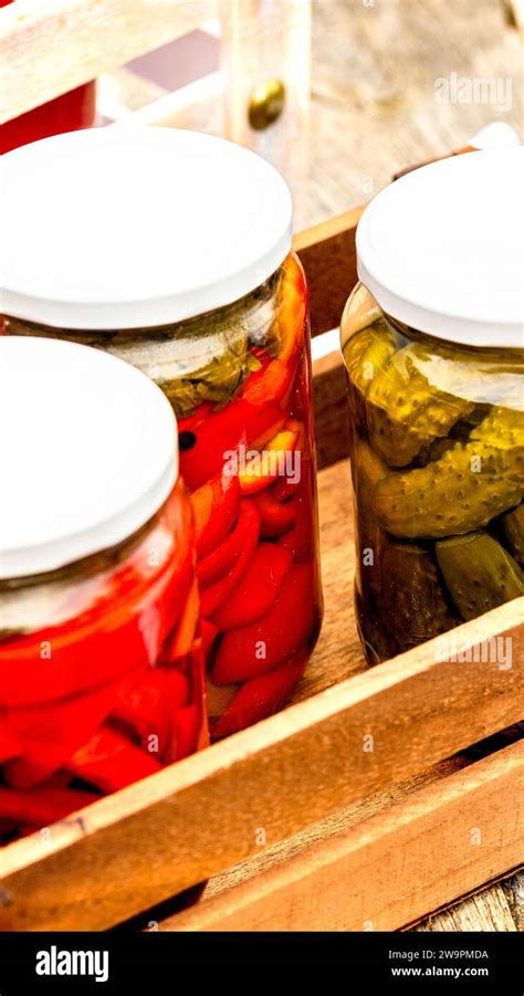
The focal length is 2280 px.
From the image, the width of the gherkin at (399, 395) is estimated at 2 centimetres.
Comparing the pickled red bell pepper at (270, 631) and the wooden plank at (328, 266), the smaller distance from the camera belongs to the pickled red bell pepper.
